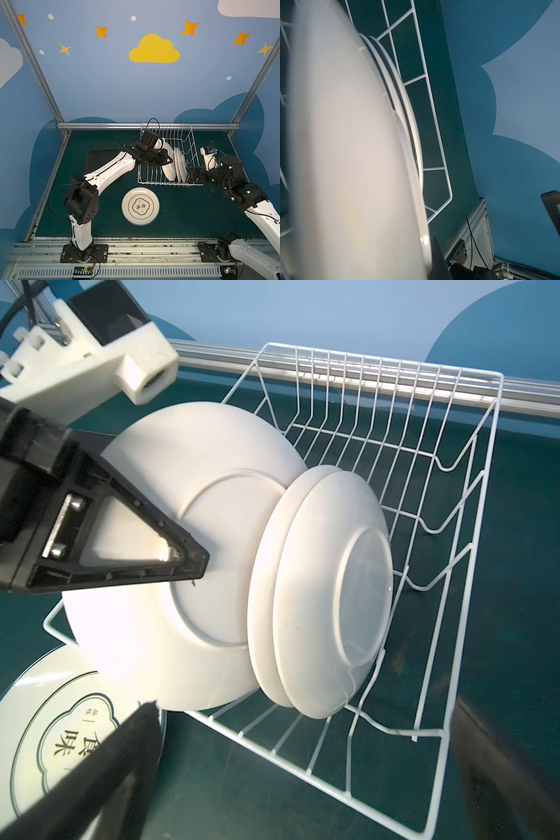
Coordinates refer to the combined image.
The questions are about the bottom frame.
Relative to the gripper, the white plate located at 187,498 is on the left.
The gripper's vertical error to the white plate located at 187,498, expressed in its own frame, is 2.6 centimetres up.
